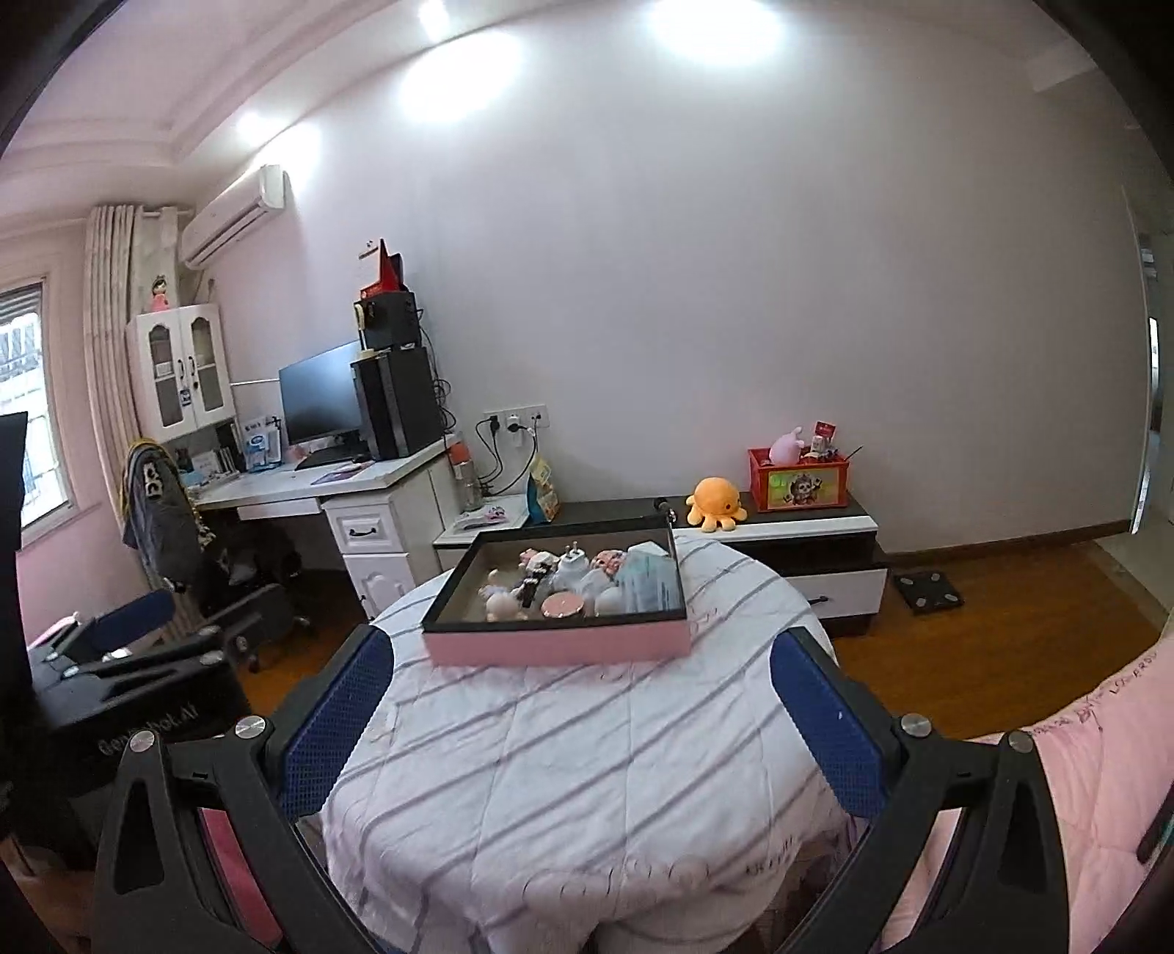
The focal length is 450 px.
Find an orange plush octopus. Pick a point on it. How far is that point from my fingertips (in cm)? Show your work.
Where the fingertips would meet: at (582, 628), depth ≈ 12.9 cm
Orange plush octopus: at (715, 501), depth ≈ 135.9 cm
Forward = object depth - fingertip depth = 135.9 - 12.9 = 123.0 cm
Right of the fingertips ≈ 42.4 cm
Down from the fingertips ≈ -4.2 cm
Distance = sqrt(forward^2 + right^2 + down^2) = sqrt(123.0^2 + 42.4^2 + (-4.2)^2) = 130.2 cm
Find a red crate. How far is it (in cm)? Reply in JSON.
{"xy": [772, 481], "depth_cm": 138.2}
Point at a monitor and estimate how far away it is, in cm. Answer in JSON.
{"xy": [320, 402], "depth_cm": 167.1}
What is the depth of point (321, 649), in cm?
166.9
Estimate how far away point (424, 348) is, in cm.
157.8
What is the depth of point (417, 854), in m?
0.249
